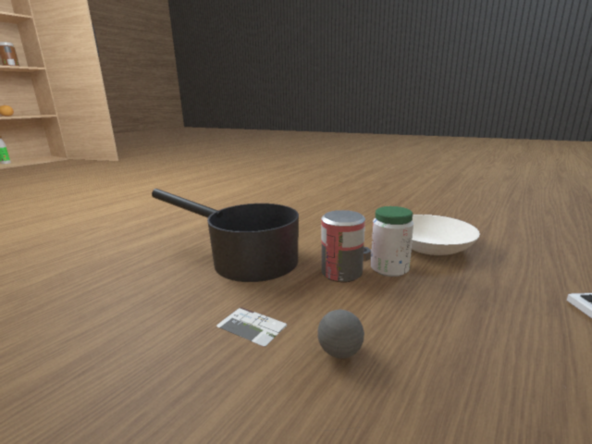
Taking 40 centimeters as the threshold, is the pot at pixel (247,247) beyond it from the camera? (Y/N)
Y

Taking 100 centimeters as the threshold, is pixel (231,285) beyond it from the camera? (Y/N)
N

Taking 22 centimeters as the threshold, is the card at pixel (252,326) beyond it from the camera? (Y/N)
Y

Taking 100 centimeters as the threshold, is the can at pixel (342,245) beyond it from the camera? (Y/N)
N

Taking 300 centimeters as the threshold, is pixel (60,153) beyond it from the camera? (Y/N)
N

